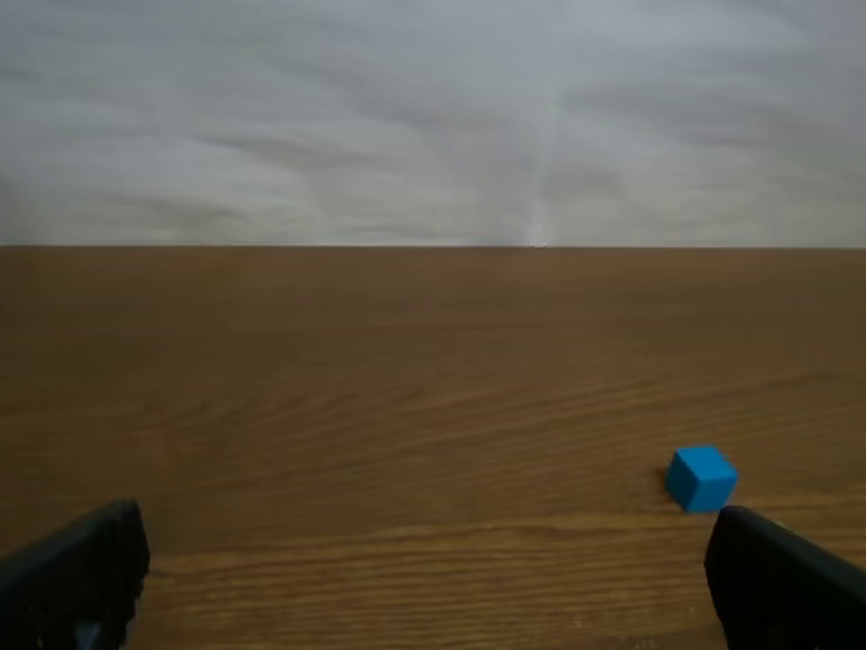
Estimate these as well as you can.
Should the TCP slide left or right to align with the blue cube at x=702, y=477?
Right.

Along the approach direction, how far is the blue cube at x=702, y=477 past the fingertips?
7.8 inches.

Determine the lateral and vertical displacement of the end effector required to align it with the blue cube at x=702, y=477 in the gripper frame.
Right by 5.9 inches, then down by 6.0 inches.

